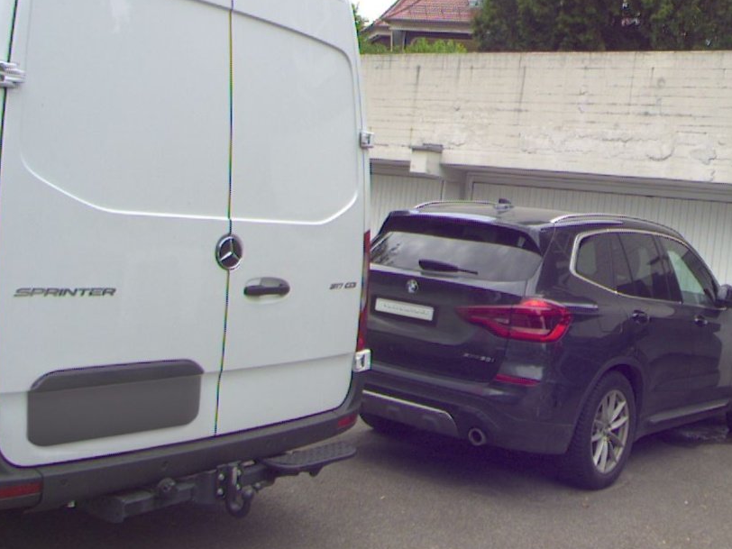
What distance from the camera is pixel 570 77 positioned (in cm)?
970

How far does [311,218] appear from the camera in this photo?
395 cm

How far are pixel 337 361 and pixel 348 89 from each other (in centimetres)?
120

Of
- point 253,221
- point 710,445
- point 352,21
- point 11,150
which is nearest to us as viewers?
point 11,150

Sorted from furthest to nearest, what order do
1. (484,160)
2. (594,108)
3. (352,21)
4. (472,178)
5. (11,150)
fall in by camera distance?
(472,178) → (484,160) → (594,108) → (352,21) → (11,150)

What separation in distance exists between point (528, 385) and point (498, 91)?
6174 millimetres

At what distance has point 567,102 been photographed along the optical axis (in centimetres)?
969

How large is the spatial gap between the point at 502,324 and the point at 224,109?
6.45 ft

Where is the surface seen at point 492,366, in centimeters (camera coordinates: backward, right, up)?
(-483, 70, -49)

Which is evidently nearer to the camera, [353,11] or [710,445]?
[353,11]

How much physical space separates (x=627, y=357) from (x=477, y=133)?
5738mm

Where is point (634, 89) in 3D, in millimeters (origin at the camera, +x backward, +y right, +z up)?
(-9132, 2853, 1899)

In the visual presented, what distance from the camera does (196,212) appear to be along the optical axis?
3.50 metres

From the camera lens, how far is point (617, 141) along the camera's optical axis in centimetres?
928

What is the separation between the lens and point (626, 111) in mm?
9208

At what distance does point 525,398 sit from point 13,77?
2.82m

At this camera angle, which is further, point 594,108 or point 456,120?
point 456,120

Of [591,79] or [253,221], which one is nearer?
[253,221]

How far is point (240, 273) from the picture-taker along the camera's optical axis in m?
3.66

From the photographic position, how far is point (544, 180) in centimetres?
1058

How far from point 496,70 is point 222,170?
7.30 metres

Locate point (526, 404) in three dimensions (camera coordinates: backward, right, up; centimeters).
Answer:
(-474, 87, -68)

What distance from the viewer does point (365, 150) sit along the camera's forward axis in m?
4.29
